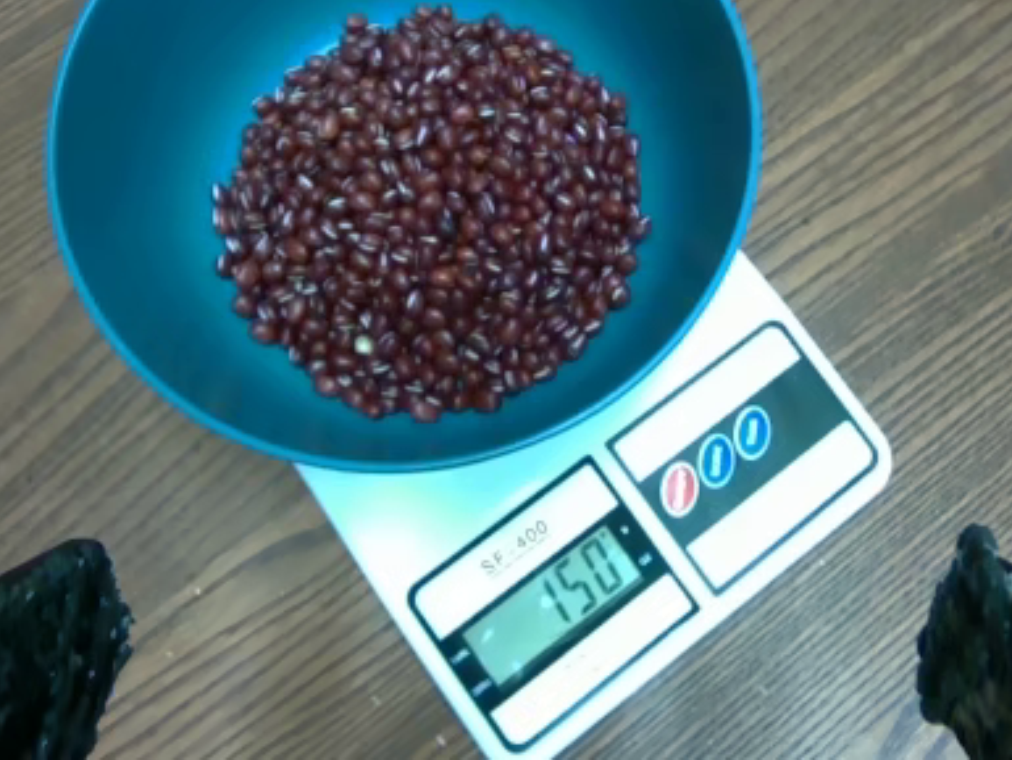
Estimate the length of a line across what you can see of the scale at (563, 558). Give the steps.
True span ≈ 15.4 cm
Edge pixels: (399, 629), (824, 356)
Apparent span = √((824 - 399)² + (629 - 356)²) = 505 px
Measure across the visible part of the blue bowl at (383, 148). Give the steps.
True span ≈ 16.6 cm
Edge pixels: (50, 204), (755, 86)
Apparent span = √((755 - 50)² + (204 - 86)²) = 715 px
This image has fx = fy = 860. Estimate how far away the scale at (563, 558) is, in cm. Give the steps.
Distance = focal length · true span / apparent span = 860 · 15.4 / 505 = 26.2 cm
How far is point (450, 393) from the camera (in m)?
0.24
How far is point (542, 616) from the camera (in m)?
0.25
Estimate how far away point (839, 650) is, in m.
0.26
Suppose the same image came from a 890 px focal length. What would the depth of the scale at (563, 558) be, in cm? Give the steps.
Distance = focal length · true span / apparent span = 890 · 15.4 / 505 = 27.1 cm
